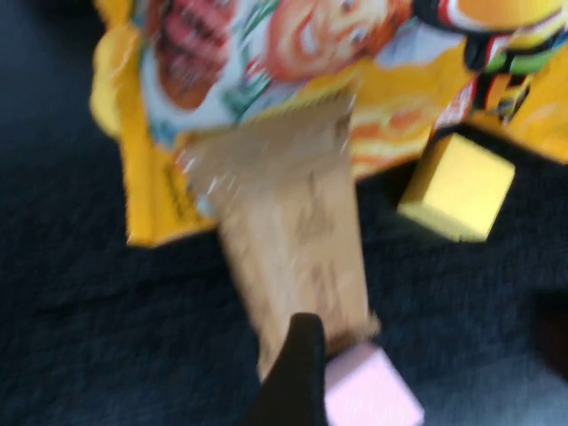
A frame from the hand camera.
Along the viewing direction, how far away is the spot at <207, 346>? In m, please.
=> Around 0.262 metres.
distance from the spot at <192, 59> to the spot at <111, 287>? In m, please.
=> Approximately 0.125 metres.
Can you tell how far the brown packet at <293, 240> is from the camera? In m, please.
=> Roughly 0.208 metres from the viewpoint.
